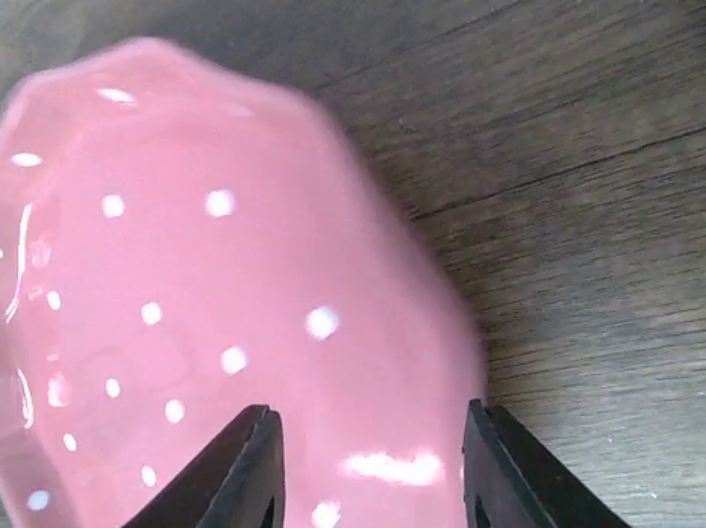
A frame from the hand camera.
> quick check: the point at (78, 79) or the point at (652, 363) closer to cam? Return JSON.
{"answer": "point at (652, 363)"}
> I need the actual distance from the point at (337, 173) to the point at (638, 24), not the on-screen one. Measure in centimeters. Return JSON.
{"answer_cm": 7}
> Can you measure the point at (652, 363) to the point at (78, 79), in centimeters? Return JSON.
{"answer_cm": 17}
> Are the camera and the point at (493, 171) separated by more than 7 centimetres? Return JSON.
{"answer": true}
> Need to know if the point at (337, 173) is further from the camera than the point at (638, 24). Return JSON.
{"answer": true}
> Determine whether the point at (606, 250) is positioned at a distance of less than 20 centimetres from the camera. Return JSON.
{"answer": true}
